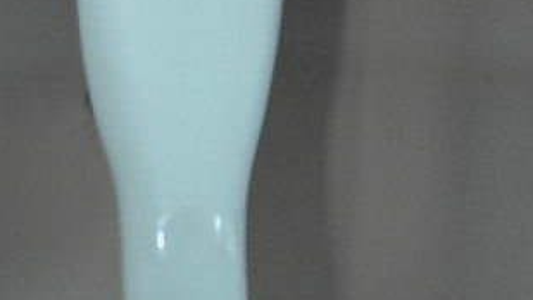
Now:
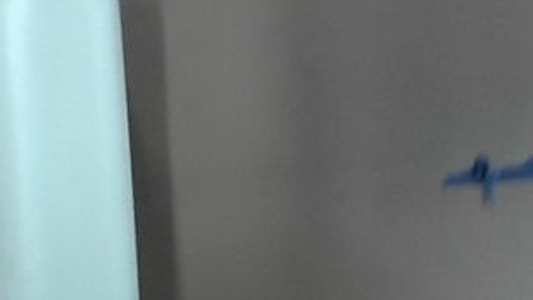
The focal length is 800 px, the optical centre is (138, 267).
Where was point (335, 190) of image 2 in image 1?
[483, 67]
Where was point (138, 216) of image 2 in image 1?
hidden
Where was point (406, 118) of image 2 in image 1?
out of view
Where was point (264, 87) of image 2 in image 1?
out of view
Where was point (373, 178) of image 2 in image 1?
out of view
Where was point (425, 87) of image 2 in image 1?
out of view
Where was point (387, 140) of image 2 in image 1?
out of view
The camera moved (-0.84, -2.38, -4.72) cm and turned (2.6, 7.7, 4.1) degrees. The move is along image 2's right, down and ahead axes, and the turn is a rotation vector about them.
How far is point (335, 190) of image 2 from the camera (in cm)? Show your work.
Match in image 1: (483, 67)
Lens distortion: small
Without the rotation = (483, 67) rotated by (-2.6, -7.7, -4.1) degrees = (346, 94)
Disparity in y = 94 - 190 = -96 px
Pixels from centre = 94 - 267 = -173 px
Depth = (focal length * move down - pixels from centre * move ahead) / disparity = (800 * (-2.38) - (-173) * (-4.72)) / (-96) = (-1904 - 816.56) / (-96) = -2720.56 / (-96) = 28.3 cm
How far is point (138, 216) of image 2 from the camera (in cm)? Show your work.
Match in image 1: hidden, so can't triangulate
Depth: about 27.3 cm
